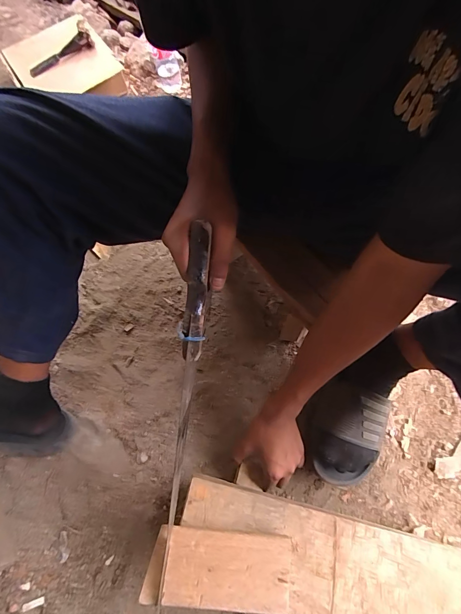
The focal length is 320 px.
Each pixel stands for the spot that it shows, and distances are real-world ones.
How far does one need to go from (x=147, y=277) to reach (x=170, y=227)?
379mm

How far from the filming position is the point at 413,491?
1.630 feet

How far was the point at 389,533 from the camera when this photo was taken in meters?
0.411

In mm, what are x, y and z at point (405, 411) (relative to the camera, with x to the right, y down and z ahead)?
(302, 181, 553)

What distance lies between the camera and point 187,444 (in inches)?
21.65

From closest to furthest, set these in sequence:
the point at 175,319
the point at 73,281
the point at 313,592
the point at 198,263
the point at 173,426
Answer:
the point at 198,263 → the point at 313,592 → the point at 73,281 → the point at 173,426 → the point at 175,319

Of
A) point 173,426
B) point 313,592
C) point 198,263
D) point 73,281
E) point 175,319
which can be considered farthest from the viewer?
point 175,319

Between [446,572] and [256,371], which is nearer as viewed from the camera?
[446,572]

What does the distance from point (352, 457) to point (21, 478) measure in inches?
21.62

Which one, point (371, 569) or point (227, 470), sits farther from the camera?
point (227, 470)

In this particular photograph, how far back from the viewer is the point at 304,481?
0.509m

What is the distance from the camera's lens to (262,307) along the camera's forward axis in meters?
0.635

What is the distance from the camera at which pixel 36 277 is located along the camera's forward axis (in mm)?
405

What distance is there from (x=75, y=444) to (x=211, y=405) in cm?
25.0

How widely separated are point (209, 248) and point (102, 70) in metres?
0.914

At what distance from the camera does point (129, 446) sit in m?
0.560

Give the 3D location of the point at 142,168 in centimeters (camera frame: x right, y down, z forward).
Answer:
(-10.4, -16.3, 37.5)

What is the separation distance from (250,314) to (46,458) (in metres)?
0.447

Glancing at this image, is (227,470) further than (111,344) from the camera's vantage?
No

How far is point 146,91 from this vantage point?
0.965 metres

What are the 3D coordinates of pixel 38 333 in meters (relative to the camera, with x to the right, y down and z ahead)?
(-0.271, 0.038, 0.451)

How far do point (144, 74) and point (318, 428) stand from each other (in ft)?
3.526

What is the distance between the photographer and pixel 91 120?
0.345 meters
